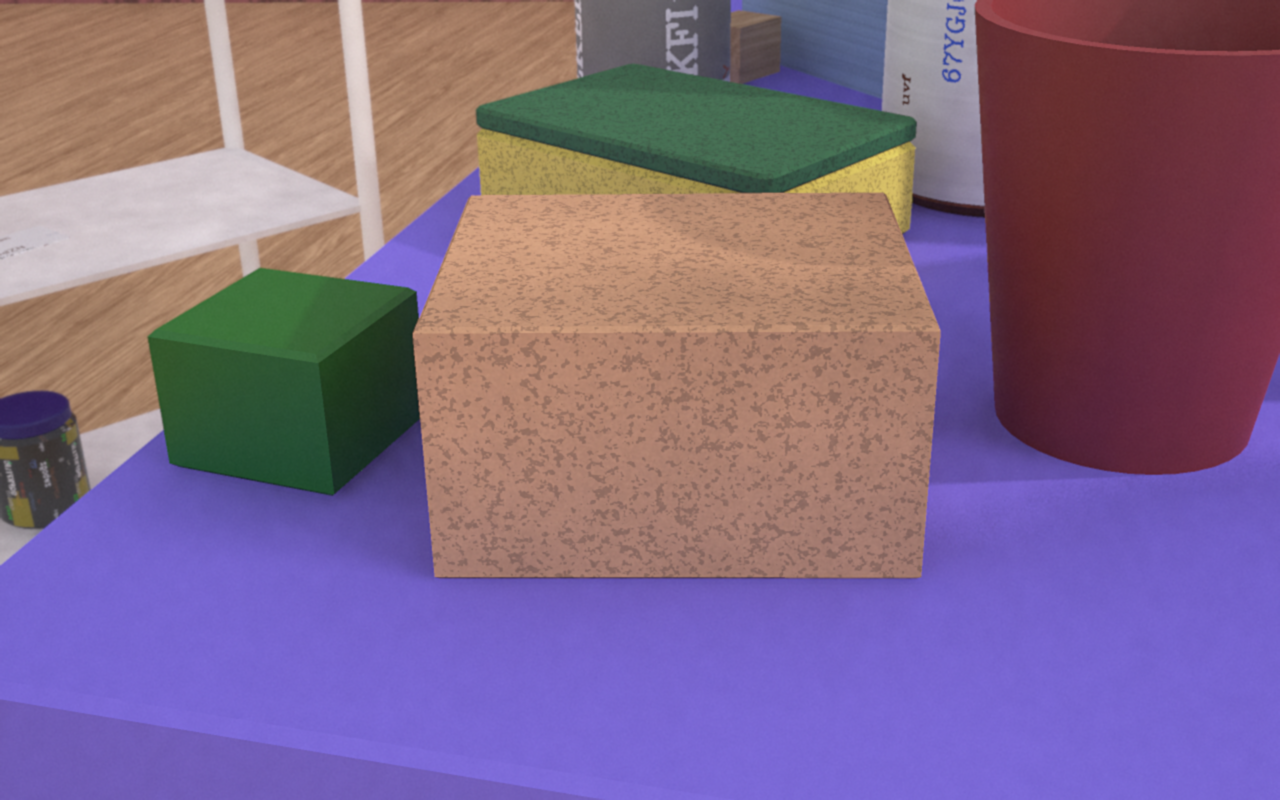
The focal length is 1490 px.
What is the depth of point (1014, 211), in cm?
27.7
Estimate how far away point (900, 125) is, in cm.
39.1
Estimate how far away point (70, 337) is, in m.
1.884
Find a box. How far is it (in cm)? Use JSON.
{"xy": [677, 389], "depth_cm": 23.9}
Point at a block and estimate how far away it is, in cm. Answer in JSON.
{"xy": [288, 378], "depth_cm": 27.4}
